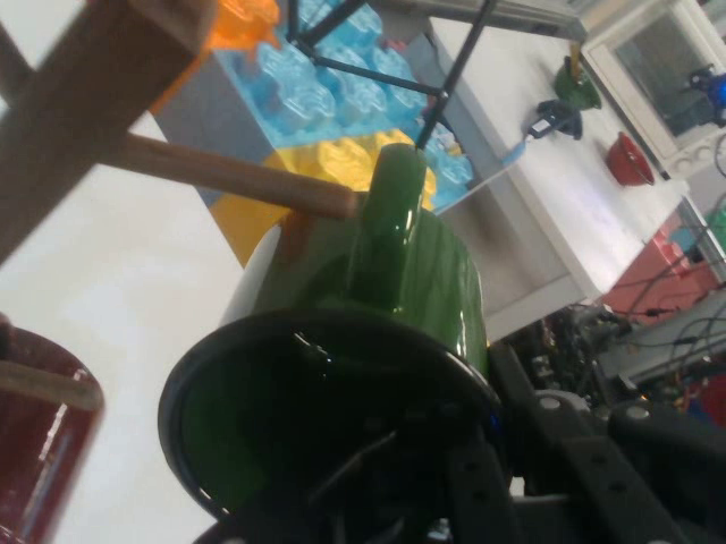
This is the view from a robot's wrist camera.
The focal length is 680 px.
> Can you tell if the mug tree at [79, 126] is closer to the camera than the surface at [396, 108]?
yes
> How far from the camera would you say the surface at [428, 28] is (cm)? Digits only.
148.0
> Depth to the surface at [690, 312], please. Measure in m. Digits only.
2.440
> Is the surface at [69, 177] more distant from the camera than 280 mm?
no
